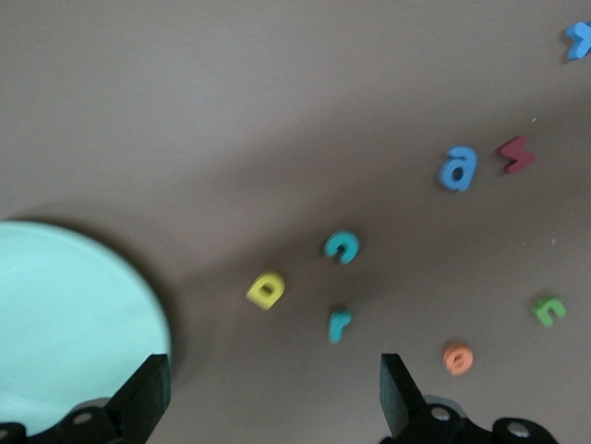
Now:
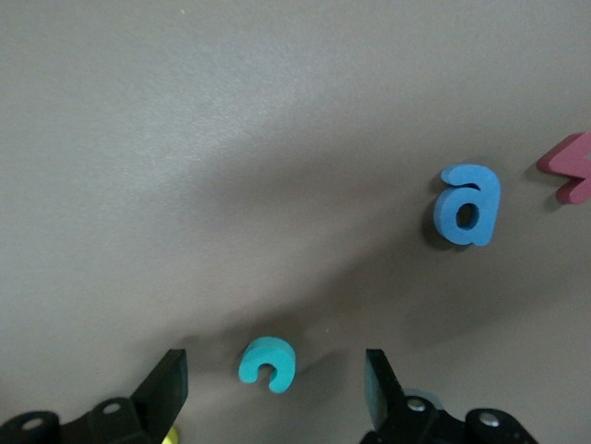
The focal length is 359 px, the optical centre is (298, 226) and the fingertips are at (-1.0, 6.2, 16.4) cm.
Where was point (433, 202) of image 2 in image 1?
[440, 165]
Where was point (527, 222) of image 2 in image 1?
[487, 180]
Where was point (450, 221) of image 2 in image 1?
[448, 176]
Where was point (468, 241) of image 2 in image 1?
[457, 187]
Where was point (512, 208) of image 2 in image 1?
[481, 172]
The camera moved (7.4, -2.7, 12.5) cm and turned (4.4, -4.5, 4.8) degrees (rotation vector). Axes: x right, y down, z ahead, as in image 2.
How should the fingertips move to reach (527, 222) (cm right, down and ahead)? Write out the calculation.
Match in image 1: (487, 180)
Lens distortion: small
With the camera's turn undone = (487, 180) rotated by (-4.4, 4.5, -4.8) degrees = (519, 189)
Disparity in y = 189 - 222 = -33 px
Pixels from centre = 189 - 226 = -37 px
Depth = (focal length * move down - pixels from centre * move ahead) / disparity = (359 * (-2.7) - (-37) * 12.5) / (-33) = (-969.3 - (-462.5)) / (-33) = -506.8 / (-33) = 15.4 cm
Right of the camera ≈ 10.0 cm
Down from the camera ≈ -0.2 cm
From the fingertips = (right, down, depth) - fingertips = (10.0, -0.2, 15.4) - (-1.0, 6.2, 16.4) = (11.0, -6.4, -1.0) cm
Would closing now pinch that exact spot? no
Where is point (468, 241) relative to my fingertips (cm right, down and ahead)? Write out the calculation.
Match in image 1: (457, 187)
Lens distortion: small
With the camera's turn undone = (457, 187) rotated by (-4.4, 4.5, -4.8) degrees = (488, 199)
Disparity in y = 199 - 241 = -42 px
Pixels from centre = 199 - 226 = -27 px
Depth = (focal length * move down - pixels from centre * move ahead) / disparity = (359 * (-2.7) - (-27) * 12.5) / (-42) = (-969.3 - (-337.5)) / (-42) = -631.8 / (-42) = 15.0 cm
Right of the camera = (x - centre x) * depth / focal length = (468 - 298) * 15.0 / 359 = 7.1 cm
Down from the camera = (y - centre y) * depth / focal length = (241 - 226) * 15.0 / 359 = 0.6 cm
From the fingertips = (right, down, depth) - fingertips = (7.1, 0.6, 15.0) - (-1.0, 6.2, 16.4) = (8.1, -5.6, -1.4) cm
Would closing now pinch that exact spot? no
